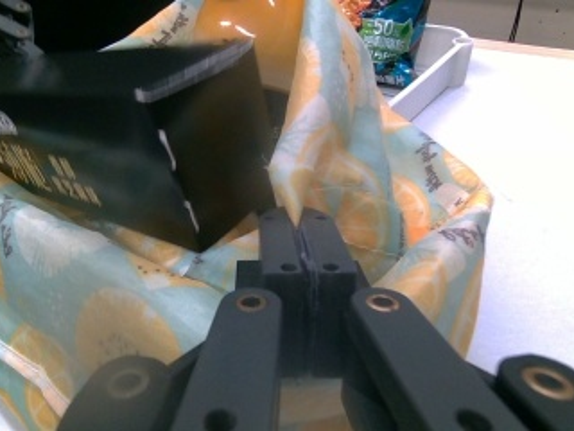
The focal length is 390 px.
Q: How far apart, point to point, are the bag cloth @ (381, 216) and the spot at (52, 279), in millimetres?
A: 107
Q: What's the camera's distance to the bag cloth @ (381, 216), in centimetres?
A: 12.7
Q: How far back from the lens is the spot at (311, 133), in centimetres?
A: 10.7
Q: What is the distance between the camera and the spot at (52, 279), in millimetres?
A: 120
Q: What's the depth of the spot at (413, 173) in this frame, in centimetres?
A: 16.0
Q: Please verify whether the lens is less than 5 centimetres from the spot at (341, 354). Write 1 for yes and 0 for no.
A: 0
